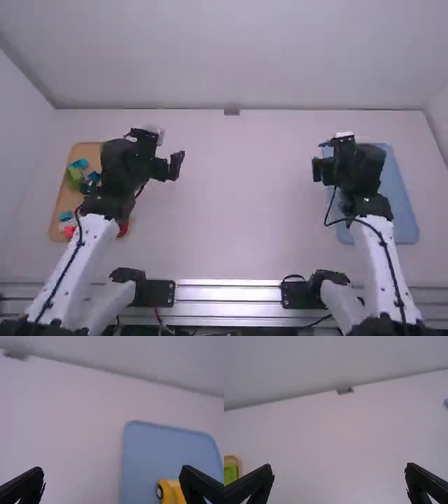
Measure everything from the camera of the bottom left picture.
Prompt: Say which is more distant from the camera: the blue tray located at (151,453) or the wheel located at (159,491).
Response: blue tray

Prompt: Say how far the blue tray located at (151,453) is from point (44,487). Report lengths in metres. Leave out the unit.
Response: 0.245

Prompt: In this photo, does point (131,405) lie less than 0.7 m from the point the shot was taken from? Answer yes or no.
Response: yes

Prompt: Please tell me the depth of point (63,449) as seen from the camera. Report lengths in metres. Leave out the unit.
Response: 0.315

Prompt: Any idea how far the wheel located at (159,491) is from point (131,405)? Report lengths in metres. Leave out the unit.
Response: 0.229

